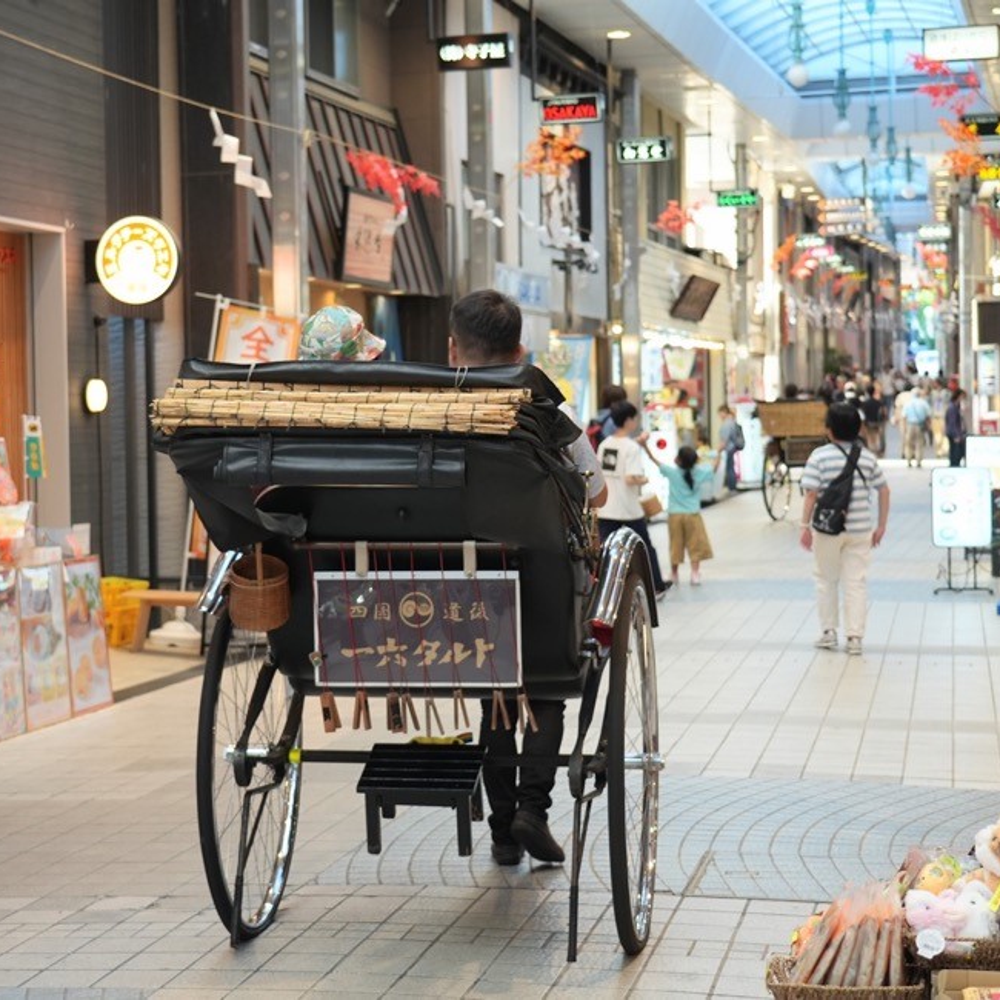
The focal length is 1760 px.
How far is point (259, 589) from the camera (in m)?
4.945
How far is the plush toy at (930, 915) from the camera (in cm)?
398.8
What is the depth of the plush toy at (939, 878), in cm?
422.7
